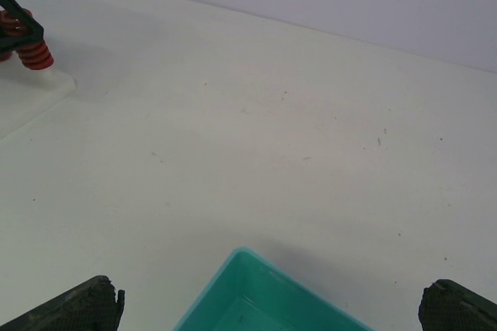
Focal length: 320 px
What distance lies between the white base plate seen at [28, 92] and the tips of the gripper? -> That's about 408 millimetres.
Which is closer to your fingertips, the teal bin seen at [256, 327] or the large red spring seen at [35, 57]? -> Closer one's the teal bin.
